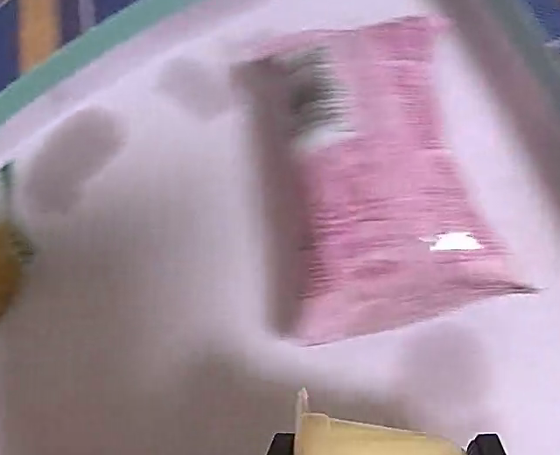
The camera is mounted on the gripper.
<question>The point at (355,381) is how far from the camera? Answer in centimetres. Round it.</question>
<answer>15</answer>
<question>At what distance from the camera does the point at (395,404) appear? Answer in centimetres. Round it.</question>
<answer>15</answer>
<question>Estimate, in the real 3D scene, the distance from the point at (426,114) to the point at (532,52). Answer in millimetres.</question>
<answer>50</answer>
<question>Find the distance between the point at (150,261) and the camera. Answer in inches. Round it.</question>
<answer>8</answer>
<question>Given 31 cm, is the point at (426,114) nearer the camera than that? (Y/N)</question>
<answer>Y</answer>
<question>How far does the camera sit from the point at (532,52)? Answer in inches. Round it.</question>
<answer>6</answer>
